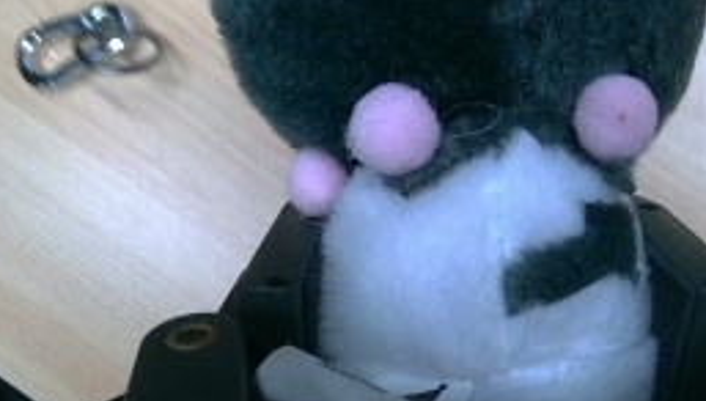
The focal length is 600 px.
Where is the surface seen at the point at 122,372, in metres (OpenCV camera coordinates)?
(-0.086, 0.065, 0.233)

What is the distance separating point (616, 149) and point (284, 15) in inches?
1.63

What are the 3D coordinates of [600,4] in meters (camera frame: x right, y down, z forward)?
(0.028, -0.022, 0.065)

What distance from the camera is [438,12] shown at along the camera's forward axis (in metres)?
0.067

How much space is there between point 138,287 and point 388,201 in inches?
7.19

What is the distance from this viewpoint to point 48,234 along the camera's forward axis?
24.0 centimetres

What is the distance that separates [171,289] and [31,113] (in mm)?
88

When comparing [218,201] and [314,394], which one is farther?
[218,201]

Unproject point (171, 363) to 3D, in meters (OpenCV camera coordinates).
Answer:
(-0.019, 0.018, 0.066)

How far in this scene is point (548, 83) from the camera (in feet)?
0.224

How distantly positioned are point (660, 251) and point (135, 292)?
19.9 cm

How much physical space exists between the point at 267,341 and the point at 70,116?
0.196 meters

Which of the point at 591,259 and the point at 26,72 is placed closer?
the point at 591,259

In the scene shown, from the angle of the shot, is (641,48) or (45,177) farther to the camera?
(45,177)

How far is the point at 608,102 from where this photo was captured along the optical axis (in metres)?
0.066

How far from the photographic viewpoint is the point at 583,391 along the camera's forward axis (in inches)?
2.53

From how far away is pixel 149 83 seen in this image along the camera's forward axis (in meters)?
0.234

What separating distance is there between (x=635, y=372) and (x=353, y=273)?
0.037 meters

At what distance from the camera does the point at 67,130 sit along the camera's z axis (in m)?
0.240

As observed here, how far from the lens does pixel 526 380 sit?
2.50 inches

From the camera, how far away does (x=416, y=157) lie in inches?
2.69
